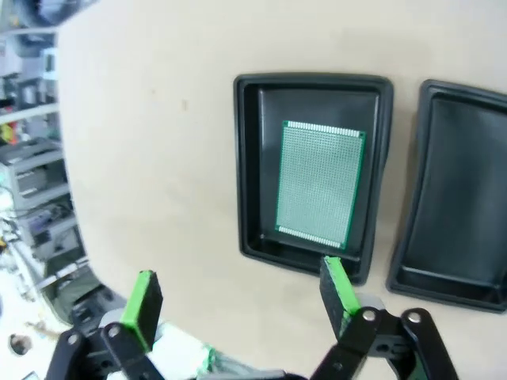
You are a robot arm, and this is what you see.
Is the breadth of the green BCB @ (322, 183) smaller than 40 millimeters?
No.
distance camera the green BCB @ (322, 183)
About 0.272 meters from the camera.
